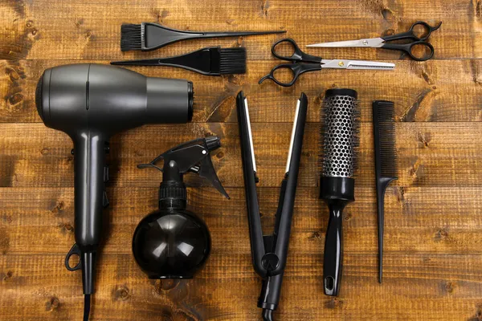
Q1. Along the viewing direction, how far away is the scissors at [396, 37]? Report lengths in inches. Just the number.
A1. 33.4

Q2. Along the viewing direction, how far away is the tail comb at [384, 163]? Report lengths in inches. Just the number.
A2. 32.7

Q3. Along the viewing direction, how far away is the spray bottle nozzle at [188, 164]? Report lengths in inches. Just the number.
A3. 30.6

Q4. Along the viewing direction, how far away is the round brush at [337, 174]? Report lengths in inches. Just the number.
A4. 31.0

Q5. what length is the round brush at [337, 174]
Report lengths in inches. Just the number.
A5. 9.5

